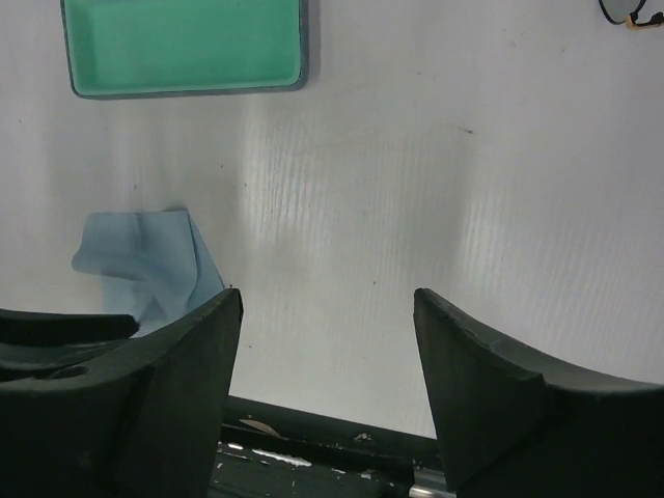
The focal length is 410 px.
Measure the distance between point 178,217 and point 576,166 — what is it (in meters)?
0.255

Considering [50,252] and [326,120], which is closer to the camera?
[326,120]

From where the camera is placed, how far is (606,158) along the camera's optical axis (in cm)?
22.3

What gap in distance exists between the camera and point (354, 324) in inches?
10.85

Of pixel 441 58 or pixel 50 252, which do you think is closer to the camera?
pixel 441 58

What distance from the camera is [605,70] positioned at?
21.4 cm

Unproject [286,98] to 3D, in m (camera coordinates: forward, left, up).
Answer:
(0.254, 0.028, 0.096)

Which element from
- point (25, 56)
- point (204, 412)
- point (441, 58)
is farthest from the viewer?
point (25, 56)

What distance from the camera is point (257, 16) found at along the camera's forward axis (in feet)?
0.808

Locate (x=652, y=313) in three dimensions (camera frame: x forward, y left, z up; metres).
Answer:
(0.234, -0.187, -0.037)

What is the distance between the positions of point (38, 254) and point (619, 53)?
1.366 feet

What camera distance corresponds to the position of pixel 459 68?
23.0 centimetres

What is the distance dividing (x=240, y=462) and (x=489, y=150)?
0.957ft

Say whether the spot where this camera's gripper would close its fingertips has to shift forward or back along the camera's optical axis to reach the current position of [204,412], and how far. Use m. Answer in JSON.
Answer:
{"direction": "back", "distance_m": 0.043}

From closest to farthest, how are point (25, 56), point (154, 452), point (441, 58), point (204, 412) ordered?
point (154, 452)
point (204, 412)
point (441, 58)
point (25, 56)

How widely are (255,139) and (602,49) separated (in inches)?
7.99

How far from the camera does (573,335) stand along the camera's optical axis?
0.807 feet

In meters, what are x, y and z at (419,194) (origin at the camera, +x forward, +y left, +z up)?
(0.249, -0.054, 0.034)

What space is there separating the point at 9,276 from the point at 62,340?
0.479 feet

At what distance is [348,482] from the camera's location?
0.985ft

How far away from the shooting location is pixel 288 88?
0.252 m

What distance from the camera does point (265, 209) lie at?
0.893 ft

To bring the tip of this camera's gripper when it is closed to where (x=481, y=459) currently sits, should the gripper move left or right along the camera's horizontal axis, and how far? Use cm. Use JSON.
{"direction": "right", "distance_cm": 3.3}

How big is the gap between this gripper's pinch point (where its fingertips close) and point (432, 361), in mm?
45

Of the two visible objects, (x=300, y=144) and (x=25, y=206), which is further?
(x=25, y=206)

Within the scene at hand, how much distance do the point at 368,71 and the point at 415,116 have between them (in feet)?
0.128

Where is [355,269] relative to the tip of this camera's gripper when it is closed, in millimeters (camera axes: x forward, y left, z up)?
(118, -17, 4)
